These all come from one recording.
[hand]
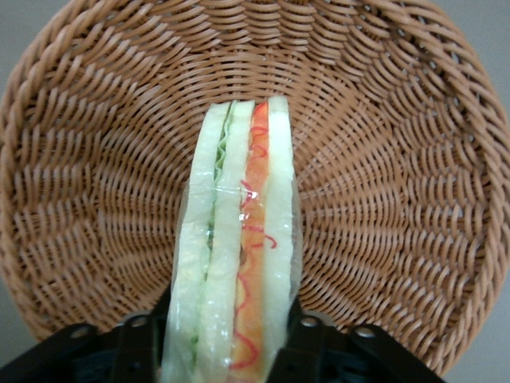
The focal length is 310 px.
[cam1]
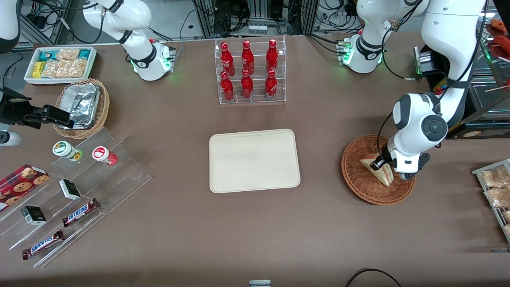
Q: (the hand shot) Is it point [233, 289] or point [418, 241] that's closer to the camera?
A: point [233, 289]
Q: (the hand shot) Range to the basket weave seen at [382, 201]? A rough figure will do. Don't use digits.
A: twenty-one centimetres
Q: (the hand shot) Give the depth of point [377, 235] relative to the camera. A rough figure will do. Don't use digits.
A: twenty-one centimetres
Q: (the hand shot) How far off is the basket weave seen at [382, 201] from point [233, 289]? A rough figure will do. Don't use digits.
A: thirteen centimetres
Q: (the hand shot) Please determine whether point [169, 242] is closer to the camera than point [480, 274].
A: no
